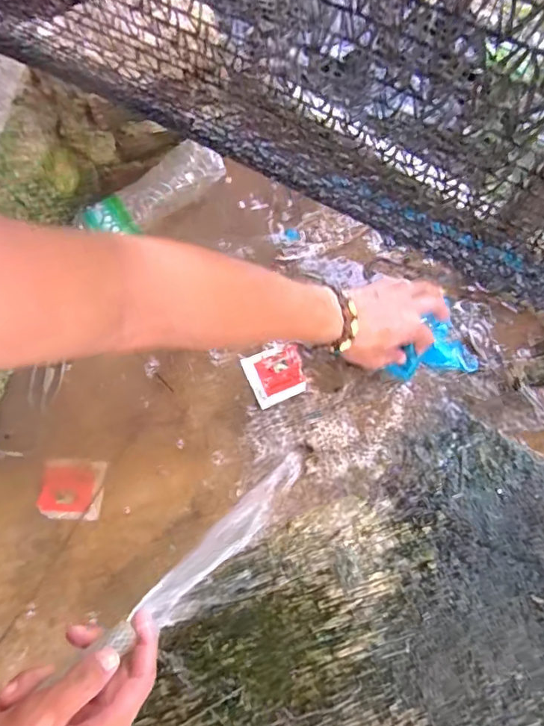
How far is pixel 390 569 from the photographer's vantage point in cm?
52.3

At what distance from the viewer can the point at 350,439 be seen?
1.877 feet

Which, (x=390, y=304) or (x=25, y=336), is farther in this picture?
(x=390, y=304)

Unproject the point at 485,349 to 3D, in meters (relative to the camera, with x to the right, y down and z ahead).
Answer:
(0.256, -0.016, 0.603)

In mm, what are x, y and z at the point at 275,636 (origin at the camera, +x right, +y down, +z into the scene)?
(3, 281, 510)

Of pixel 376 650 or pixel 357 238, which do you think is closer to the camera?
pixel 376 650

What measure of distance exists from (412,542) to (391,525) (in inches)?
1.10

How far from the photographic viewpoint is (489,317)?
0.611 metres

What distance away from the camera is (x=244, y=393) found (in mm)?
586

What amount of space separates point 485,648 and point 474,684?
3.3 cm

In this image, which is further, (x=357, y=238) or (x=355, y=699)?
(x=357, y=238)

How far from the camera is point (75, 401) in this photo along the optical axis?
58.9 cm

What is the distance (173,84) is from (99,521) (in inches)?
19.61

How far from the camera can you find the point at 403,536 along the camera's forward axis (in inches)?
21.11

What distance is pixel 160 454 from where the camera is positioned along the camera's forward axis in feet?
1.895

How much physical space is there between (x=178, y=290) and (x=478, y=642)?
1.458 ft

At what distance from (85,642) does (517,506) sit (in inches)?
17.07

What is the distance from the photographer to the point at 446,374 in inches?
23.50

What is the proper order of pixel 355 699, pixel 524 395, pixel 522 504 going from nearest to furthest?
pixel 355 699 < pixel 522 504 < pixel 524 395

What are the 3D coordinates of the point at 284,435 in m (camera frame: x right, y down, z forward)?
(0.014, 0.083, 0.573)

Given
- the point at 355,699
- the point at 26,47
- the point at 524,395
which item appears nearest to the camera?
the point at 26,47

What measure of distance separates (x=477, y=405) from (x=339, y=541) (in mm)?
238

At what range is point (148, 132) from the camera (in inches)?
22.84
